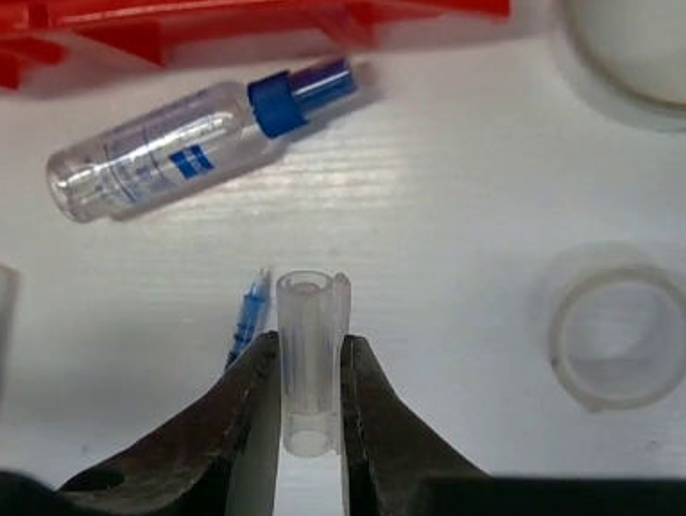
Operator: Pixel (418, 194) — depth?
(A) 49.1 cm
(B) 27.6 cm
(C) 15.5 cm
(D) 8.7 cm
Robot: (B) 27.6 cm
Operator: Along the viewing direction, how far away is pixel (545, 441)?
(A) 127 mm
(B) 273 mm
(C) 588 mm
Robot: (B) 273 mm
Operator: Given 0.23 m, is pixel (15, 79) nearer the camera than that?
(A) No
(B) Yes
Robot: (A) No
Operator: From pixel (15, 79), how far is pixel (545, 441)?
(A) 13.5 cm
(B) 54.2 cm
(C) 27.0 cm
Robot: (C) 27.0 cm
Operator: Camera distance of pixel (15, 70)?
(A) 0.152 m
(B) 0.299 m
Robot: (B) 0.299 m
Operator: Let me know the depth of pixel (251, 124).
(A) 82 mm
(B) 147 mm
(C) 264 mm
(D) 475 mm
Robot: (C) 264 mm
